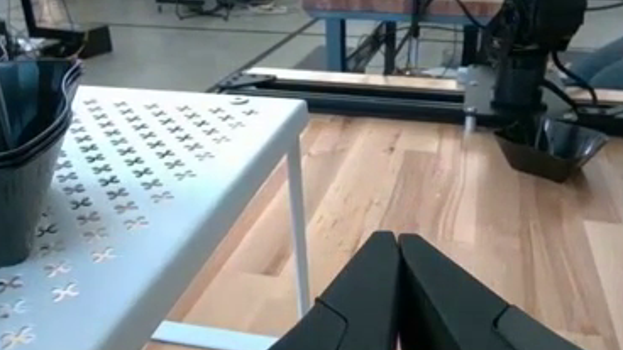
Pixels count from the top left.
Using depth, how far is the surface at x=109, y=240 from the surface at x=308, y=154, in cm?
44.0 cm.
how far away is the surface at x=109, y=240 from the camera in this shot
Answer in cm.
16.4 cm.
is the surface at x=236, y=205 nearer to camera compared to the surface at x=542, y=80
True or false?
True.
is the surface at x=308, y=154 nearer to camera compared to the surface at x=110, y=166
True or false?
False.
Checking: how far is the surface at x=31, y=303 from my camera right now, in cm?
14.1 cm.
